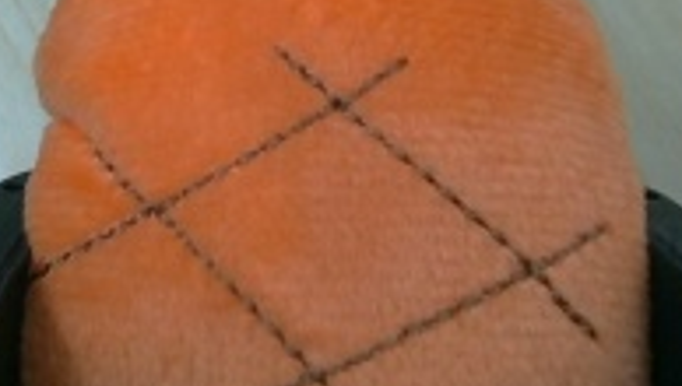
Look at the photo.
**Question:** what is distance of point (x=237, y=22) to the camera
I need it in meters. Just the number.
**Answer:** 0.072

**Question:** Between the orange plush toy at pixel (x=325, y=229) and point (x=444, y=29), what's the distance (meters)? Just the number.
**Answer:** 0.022

**Question:** Could you tell me how far apart point (x=117, y=50) and point (x=65, y=264) really are (meters)? Just the number.
**Answer:** 0.022

**Question:** Can you tell how far the orange plush toy at pixel (x=325, y=229) is from the camera (meters)? Just the number.
**Answer:** 0.069

**Question:** need distance point (x=195, y=184) to point (x=592, y=57)
I need it in meters. Just the number.
**Answer:** 0.042

**Question:** From this vantage point, how far off is point (x=444, y=29) (meters)? Just the number.
**Answer:** 0.073

